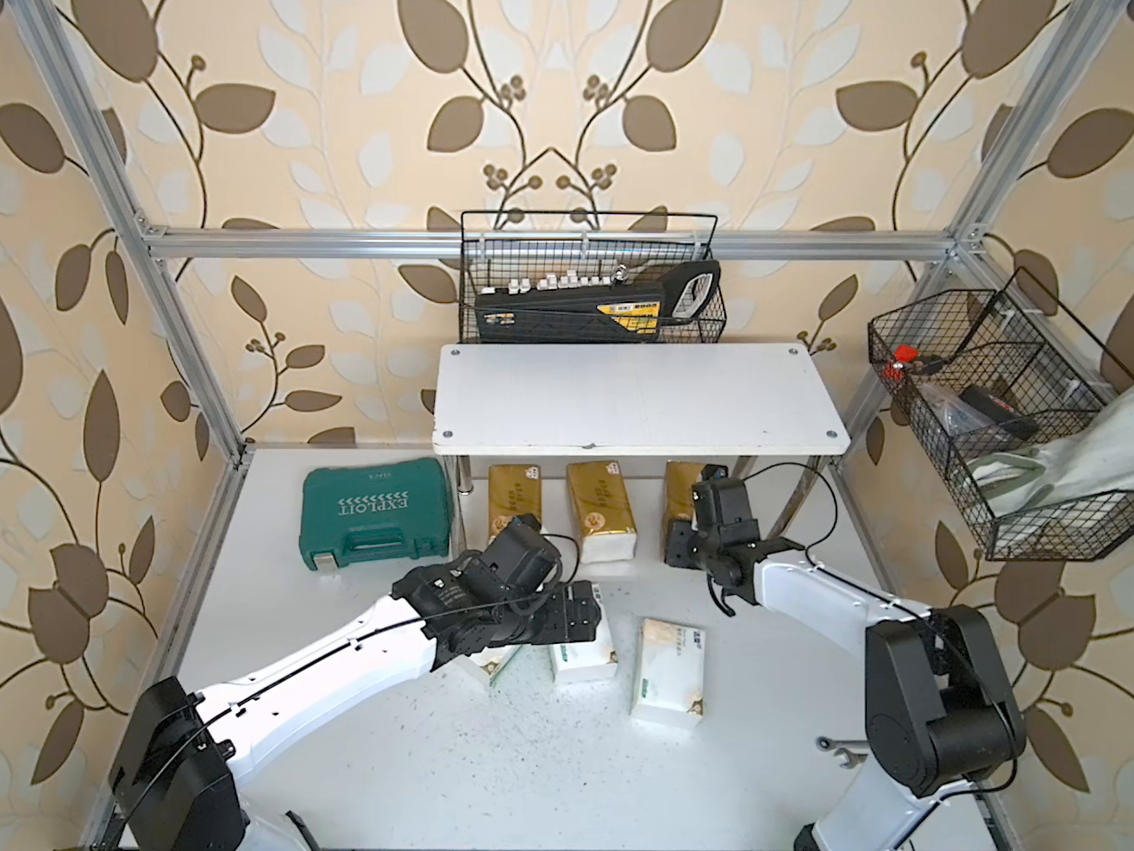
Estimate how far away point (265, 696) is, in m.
0.46
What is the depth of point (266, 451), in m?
1.24
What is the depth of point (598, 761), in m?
0.86
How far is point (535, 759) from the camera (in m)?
0.86
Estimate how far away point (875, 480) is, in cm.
118.1
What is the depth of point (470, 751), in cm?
87.0
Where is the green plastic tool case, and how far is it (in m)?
(354, 513), 1.066 m
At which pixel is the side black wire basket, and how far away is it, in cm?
(952, 375), 89.5 cm
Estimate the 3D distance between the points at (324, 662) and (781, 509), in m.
0.68
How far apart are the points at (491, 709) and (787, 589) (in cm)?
45.1
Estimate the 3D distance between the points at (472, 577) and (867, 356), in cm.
69.4
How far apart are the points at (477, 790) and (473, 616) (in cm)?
40.5
